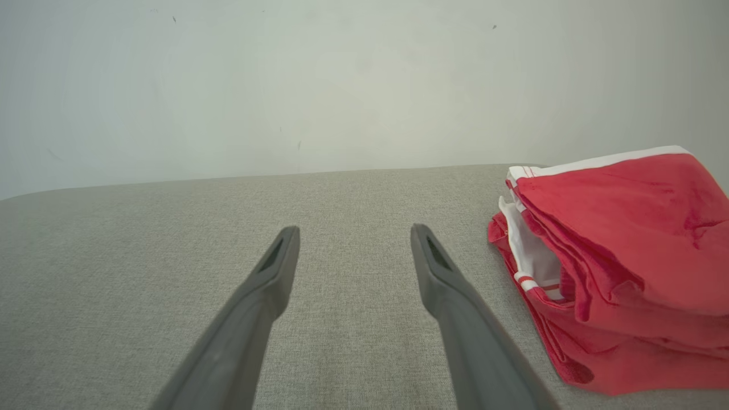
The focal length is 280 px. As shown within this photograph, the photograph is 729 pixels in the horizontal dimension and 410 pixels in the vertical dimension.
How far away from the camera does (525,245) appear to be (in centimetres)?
22.3

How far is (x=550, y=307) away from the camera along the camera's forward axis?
0.564 feet

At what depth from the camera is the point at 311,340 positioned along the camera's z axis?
200 mm

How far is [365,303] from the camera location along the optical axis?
0.223 metres

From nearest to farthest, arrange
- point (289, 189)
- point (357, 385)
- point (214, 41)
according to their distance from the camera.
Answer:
point (357, 385), point (289, 189), point (214, 41)

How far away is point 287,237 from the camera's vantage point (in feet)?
0.332

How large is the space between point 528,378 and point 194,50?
2.209 ft

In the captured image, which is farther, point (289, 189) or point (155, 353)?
point (289, 189)

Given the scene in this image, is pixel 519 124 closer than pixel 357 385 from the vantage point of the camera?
No

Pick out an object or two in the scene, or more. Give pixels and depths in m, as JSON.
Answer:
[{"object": "garment", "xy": [621, 267], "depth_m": 0.154}]

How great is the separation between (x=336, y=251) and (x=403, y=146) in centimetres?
40.3

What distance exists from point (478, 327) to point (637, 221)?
214mm

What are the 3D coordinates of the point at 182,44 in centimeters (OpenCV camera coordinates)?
(-33.6, -33.7, 50.0)

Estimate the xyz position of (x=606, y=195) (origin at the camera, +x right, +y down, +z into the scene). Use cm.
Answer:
(18.7, -2.5, 21.1)

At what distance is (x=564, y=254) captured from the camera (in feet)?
0.586

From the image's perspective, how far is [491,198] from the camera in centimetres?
35.2

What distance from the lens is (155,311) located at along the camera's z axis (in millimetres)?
223

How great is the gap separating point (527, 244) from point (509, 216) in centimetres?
3.5
